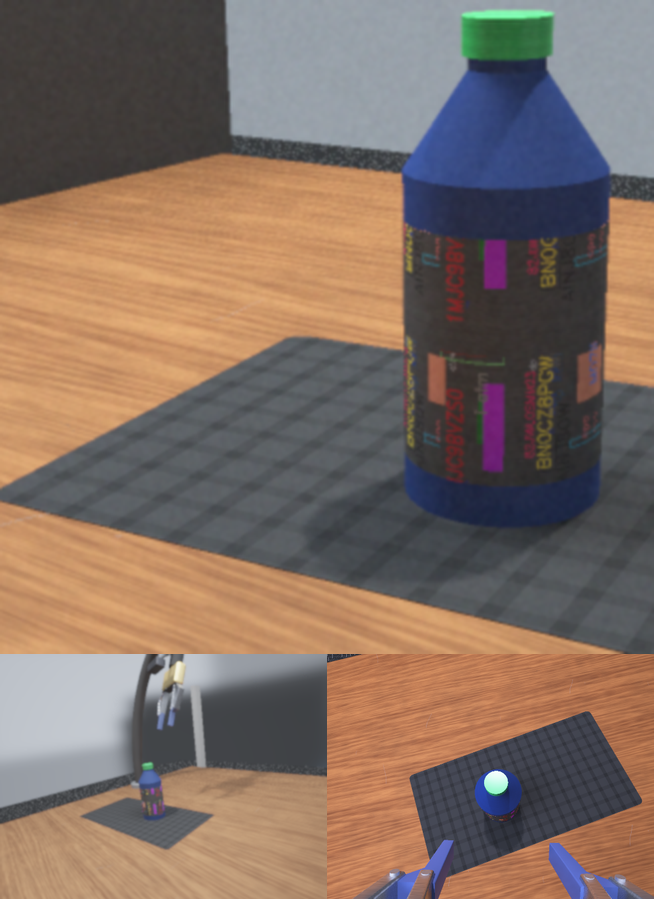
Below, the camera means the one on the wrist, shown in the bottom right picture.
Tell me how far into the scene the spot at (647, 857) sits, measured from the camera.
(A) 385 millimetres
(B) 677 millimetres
(A)

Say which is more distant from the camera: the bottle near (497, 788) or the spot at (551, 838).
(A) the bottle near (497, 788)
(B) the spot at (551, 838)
(B)

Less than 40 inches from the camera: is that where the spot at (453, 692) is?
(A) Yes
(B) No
(A)

